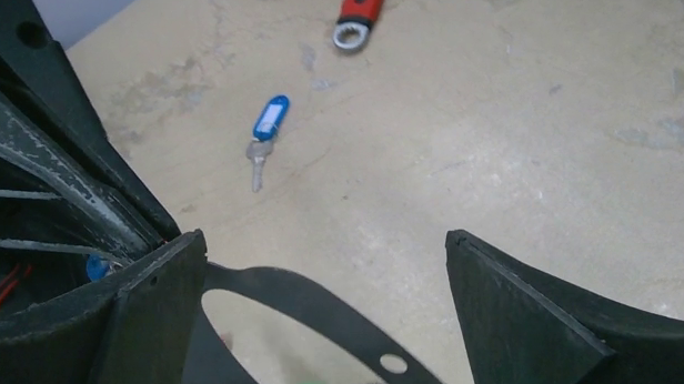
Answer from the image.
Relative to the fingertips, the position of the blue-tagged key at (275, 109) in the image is higher.
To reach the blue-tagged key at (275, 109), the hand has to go left.
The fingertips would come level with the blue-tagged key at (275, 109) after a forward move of 23.3 centimeters.
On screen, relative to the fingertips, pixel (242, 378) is lower.
